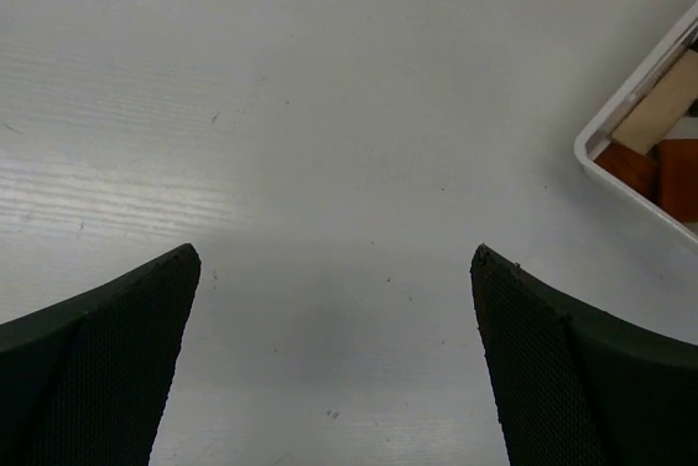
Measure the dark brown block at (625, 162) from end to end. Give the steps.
Real size ≈ 4.3 cm
Opposite edges: (605, 149), (655, 183)
Size in pixels = sqrt((655 - 605)^2 + (183 - 149)^2) = 60 px
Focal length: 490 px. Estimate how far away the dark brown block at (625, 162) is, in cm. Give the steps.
Depth = focal length * real size / size in pixels = 490 * 4.3 / 60 = 35.1 cm
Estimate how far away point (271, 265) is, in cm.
32.2
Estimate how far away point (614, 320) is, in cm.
8.8
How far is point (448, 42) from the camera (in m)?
0.375
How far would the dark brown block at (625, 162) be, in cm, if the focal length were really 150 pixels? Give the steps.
Depth = focal length * real size / size in pixels = 150 * 4.3 / 60 = 10.8 cm
